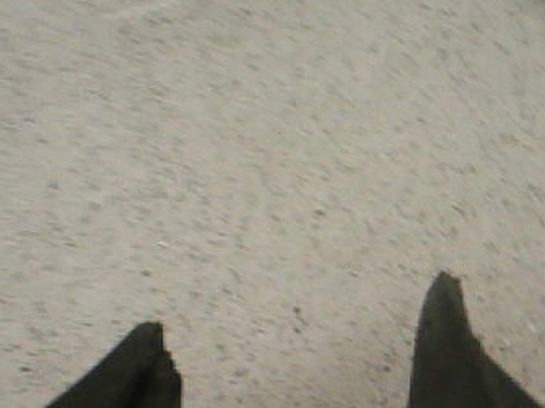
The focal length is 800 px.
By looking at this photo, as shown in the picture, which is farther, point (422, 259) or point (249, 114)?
point (249, 114)

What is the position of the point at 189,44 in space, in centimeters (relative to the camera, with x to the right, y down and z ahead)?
(-3.7, -7.1, 35.8)

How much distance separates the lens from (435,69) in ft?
1.144

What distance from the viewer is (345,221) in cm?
32.0

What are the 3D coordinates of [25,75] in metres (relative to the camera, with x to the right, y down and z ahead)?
(-0.107, -0.056, 0.354)

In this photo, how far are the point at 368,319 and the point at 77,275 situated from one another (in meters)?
0.114

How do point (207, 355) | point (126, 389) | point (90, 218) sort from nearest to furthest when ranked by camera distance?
point (126, 389)
point (207, 355)
point (90, 218)

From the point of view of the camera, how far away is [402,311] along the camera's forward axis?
0.998ft

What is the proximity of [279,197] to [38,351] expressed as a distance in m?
0.109

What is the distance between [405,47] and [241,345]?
0.152 m

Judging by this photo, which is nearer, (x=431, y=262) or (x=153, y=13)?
(x=431, y=262)

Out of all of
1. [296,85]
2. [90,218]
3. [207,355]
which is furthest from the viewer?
[296,85]

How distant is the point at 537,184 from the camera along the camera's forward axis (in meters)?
0.324

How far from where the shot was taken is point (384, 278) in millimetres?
310

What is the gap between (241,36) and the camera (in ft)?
1.179

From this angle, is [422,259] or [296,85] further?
[296,85]

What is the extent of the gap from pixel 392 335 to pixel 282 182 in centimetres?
7.7

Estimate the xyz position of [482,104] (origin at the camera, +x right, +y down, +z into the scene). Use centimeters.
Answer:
(9.1, -4.3, 34.1)

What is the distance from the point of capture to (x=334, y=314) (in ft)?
0.999

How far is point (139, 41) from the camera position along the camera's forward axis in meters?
0.360

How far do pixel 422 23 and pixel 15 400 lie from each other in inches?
9.09

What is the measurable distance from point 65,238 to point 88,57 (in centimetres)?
8.6

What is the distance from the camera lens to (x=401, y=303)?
30.5 centimetres
